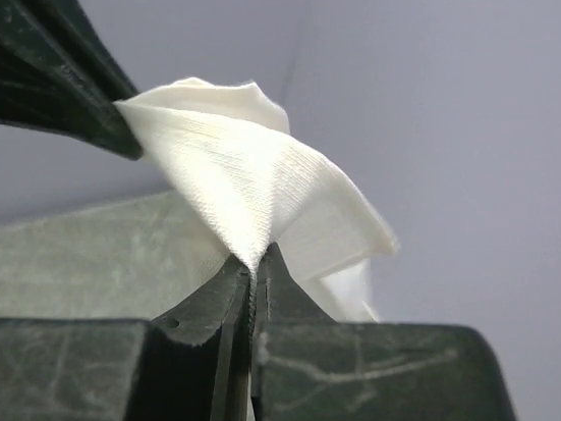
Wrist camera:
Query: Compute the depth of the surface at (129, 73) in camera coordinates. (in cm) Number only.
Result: 56.9
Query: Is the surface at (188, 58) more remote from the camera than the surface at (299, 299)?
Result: yes
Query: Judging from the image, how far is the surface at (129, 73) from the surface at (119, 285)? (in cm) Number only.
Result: 30.5
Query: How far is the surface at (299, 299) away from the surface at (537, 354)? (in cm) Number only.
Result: 45.9
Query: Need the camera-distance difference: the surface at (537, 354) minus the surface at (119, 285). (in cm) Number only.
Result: -13.1
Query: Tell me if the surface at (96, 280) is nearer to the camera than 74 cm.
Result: yes
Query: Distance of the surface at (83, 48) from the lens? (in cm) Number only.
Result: 13.0
